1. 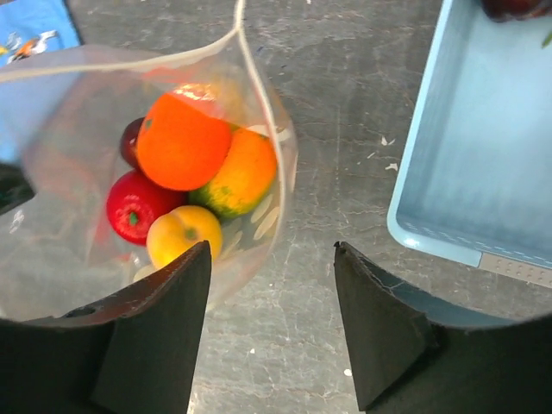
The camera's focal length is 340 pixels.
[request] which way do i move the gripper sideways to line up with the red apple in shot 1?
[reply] left
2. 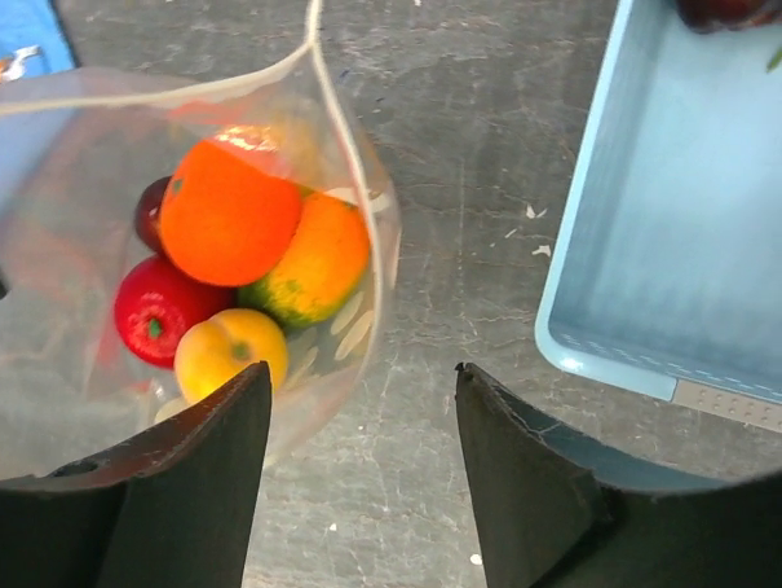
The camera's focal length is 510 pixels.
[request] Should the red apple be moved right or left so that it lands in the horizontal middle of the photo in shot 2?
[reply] right
